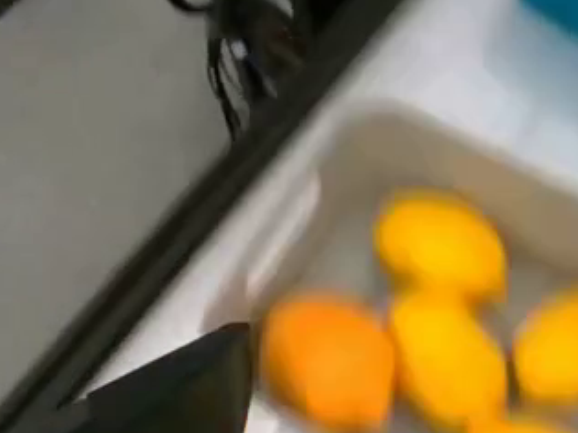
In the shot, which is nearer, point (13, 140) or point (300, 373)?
point (300, 373)

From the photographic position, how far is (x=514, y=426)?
0.235m

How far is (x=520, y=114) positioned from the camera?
0.340m

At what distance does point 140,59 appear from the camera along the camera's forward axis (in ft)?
4.890

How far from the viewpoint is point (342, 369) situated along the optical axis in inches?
9.28

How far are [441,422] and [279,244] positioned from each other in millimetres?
105

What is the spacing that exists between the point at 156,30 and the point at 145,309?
1320mm

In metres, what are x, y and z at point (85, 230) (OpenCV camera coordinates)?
(-0.411, 0.032, 1.325)

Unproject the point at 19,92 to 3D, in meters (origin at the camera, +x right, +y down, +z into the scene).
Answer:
(-0.594, -0.275, 1.488)

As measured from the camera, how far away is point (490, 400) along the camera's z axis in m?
0.240

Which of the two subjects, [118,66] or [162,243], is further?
[118,66]

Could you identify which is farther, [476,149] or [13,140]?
[13,140]

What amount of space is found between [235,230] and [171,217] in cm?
3.3

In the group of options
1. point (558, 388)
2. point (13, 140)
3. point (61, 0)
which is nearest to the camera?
point (558, 388)

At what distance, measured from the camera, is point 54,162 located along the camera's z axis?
4.592 feet

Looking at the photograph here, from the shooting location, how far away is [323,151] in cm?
25.8

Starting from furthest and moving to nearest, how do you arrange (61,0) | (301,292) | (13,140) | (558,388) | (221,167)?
(61,0) → (13,140) → (221,167) → (301,292) → (558,388)

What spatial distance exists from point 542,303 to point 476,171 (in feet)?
0.287

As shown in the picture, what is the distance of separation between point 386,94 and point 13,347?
110.8cm

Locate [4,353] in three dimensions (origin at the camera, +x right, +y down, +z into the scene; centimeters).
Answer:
(-53.6, 26.6, 123.8)

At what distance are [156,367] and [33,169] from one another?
4.636ft

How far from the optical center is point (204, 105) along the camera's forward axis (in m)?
1.413

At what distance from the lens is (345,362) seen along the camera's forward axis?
0.776 feet
